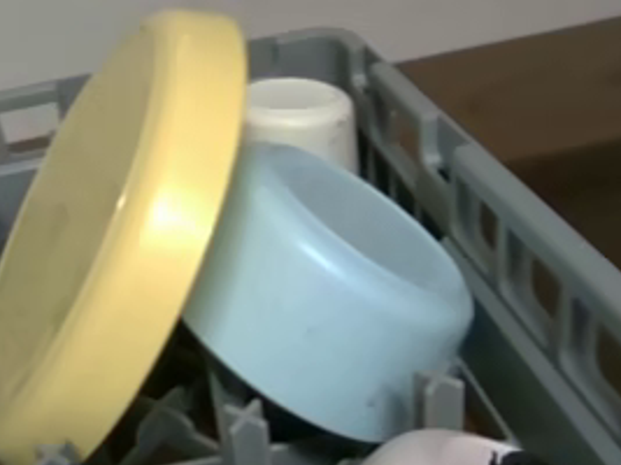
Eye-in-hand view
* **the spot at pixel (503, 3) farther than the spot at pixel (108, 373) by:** 0.445 m
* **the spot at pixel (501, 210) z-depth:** 0.276 m
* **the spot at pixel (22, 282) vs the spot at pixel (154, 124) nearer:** The spot at pixel (154, 124)
